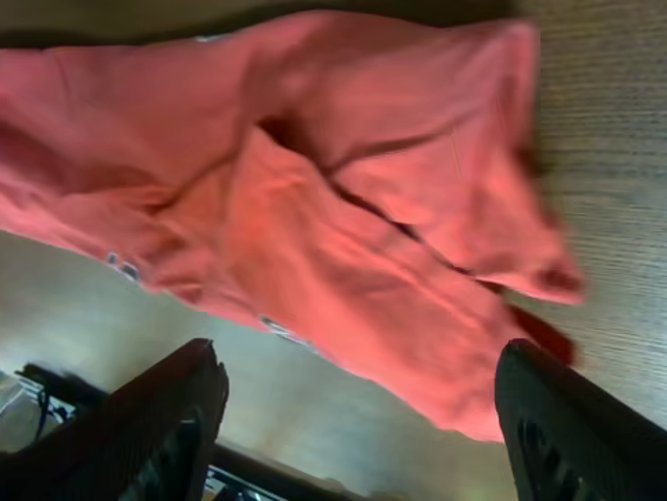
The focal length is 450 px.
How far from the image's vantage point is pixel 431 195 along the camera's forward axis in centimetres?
19.7

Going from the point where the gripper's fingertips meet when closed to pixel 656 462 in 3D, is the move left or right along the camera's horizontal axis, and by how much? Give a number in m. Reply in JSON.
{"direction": "right", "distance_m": 0.037}

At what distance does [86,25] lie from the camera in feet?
1.00

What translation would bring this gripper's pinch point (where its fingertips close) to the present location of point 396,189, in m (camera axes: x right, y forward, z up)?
(0.023, 0.106, 0.062)

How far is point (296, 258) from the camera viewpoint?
0.23 metres

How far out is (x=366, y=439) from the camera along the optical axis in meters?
0.36

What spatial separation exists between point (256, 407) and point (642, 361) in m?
0.32

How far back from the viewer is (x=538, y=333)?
233 millimetres

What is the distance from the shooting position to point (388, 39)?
0.18 metres

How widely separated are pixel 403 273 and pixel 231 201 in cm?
9.6

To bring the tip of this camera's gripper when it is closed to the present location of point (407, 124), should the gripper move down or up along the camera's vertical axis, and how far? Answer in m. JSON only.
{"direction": "up", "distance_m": 0.088}

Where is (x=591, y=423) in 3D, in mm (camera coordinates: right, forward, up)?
(39, 66, -26)

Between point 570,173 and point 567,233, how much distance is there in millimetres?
29

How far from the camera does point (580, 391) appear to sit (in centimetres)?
7.3

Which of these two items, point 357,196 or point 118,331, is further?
point 118,331

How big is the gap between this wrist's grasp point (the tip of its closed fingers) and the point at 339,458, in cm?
33.3

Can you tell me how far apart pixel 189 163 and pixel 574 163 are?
0.19 meters

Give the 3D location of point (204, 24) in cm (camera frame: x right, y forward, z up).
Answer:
(-7.1, 25.4, 12.6)

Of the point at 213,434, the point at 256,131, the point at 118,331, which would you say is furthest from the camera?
the point at 118,331

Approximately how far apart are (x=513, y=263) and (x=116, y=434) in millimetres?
177

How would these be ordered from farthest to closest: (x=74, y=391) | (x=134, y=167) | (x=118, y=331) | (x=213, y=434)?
(x=74, y=391) → (x=118, y=331) → (x=134, y=167) → (x=213, y=434)

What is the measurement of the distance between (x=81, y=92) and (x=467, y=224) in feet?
0.78

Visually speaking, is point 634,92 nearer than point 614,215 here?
Yes

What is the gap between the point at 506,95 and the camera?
174 mm

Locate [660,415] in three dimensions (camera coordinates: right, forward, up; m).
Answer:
(0.167, 0.218, -0.084)

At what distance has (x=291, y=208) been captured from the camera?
224mm

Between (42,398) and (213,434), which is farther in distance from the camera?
(42,398)
